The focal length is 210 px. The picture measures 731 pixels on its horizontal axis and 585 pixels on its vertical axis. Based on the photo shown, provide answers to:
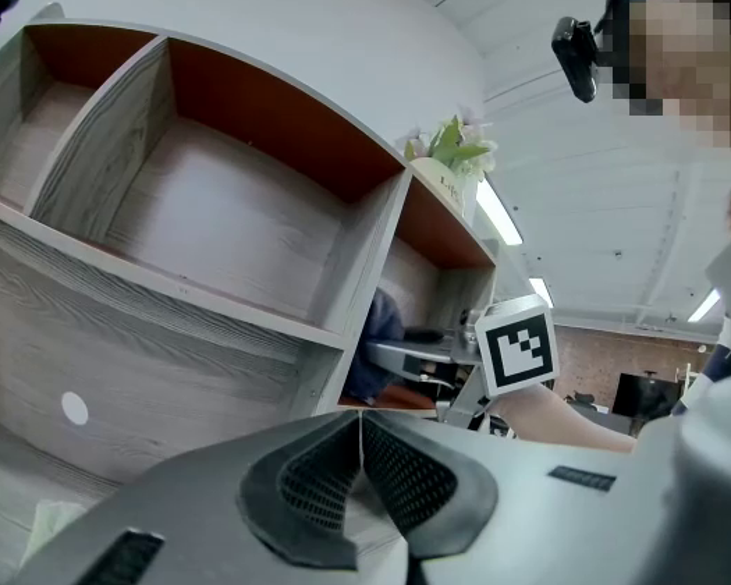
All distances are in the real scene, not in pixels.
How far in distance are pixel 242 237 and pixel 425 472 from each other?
29.8 cm

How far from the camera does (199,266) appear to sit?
22.1 centimetres

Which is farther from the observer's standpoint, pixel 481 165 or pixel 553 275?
pixel 553 275

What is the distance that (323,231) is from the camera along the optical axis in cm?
31.4

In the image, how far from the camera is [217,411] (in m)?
0.223

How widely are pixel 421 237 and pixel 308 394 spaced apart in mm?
307

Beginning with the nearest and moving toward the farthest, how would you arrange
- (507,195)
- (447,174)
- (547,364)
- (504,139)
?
1. (547,364)
2. (447,174)
3. (504,139)
4. (507,195)

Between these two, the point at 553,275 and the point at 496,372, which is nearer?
the point at 496,372

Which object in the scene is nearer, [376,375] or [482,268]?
[376,375]

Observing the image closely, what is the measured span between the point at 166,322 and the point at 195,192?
0.167 metres

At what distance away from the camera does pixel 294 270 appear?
0.290 metres

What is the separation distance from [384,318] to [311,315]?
0.116 meters

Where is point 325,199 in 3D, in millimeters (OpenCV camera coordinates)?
(-62, -145, 313)

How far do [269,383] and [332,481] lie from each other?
0.229 metres

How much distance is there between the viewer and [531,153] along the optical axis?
1.337 metres

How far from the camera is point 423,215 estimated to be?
0.991ft

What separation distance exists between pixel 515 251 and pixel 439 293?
3019 mm

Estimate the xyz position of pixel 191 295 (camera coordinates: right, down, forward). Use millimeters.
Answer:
(-120, 1, 120)

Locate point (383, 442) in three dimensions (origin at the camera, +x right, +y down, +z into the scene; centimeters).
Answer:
(0.9, 6.8, 8.2)

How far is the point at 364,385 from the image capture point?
230mm

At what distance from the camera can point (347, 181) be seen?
0.929ft

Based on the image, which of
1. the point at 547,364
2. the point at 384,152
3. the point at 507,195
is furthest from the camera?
the point at 507,195

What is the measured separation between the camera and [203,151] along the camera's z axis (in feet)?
0.696
